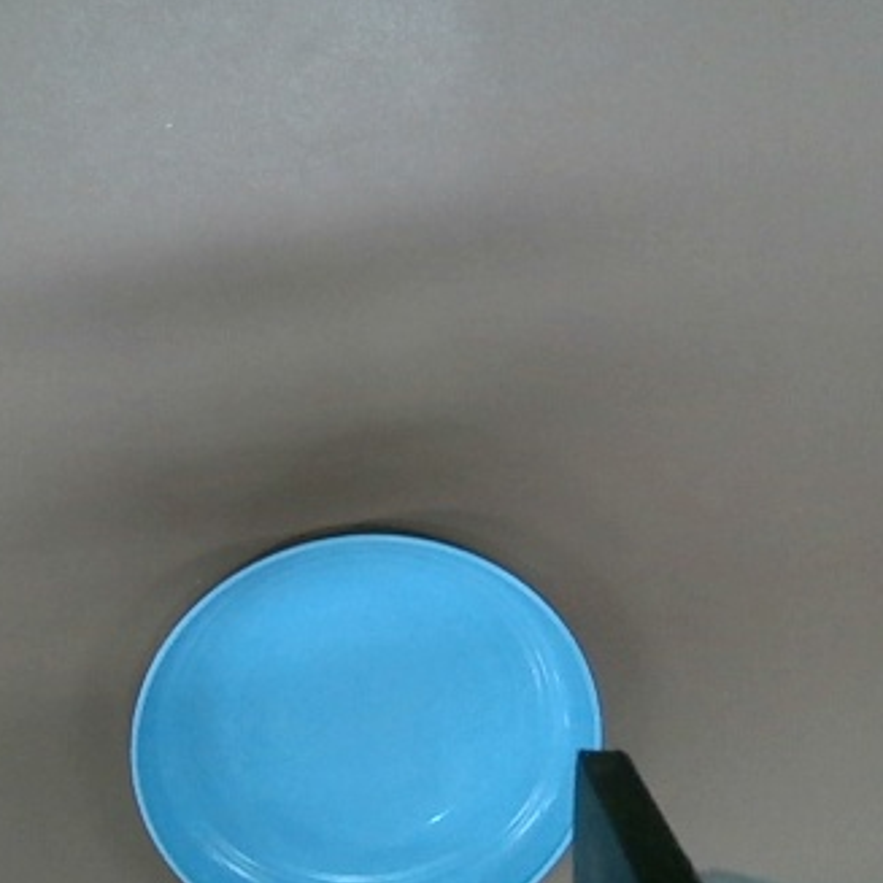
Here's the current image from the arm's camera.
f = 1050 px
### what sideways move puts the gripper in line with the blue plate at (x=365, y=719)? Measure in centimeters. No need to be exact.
Right by 2cm

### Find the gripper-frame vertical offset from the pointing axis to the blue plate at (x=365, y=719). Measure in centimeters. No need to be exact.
Down by 11cm

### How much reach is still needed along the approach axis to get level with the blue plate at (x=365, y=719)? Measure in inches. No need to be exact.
About 11in

